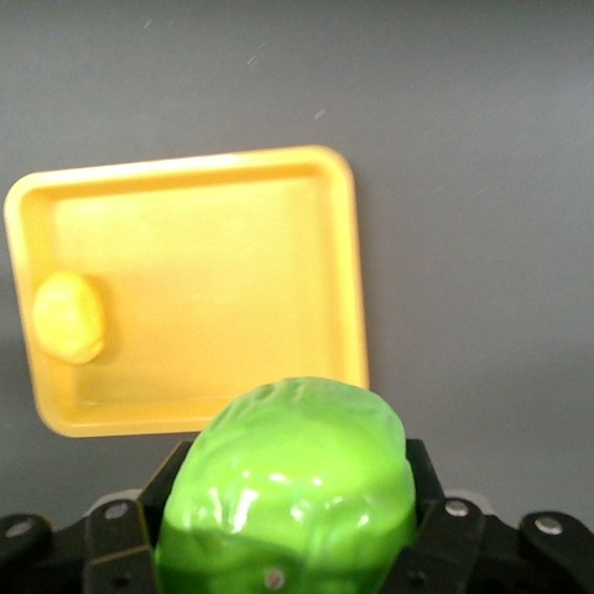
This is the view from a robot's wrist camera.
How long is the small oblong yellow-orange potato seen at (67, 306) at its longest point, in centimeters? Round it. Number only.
9
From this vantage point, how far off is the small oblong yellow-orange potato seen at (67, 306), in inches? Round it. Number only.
18
